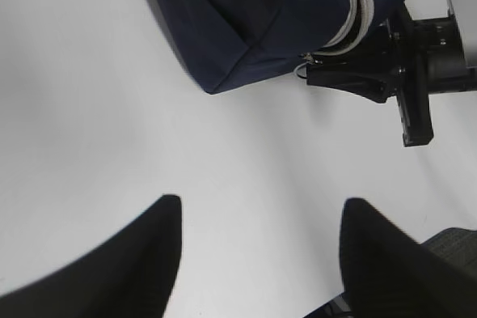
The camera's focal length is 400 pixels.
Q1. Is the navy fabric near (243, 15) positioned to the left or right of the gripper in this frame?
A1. left

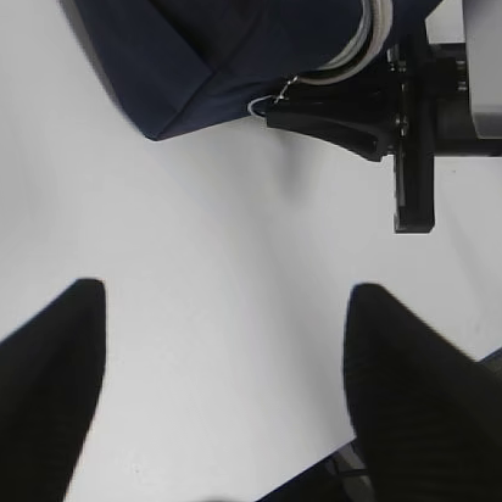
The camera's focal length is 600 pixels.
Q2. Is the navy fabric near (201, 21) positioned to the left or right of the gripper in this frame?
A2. left

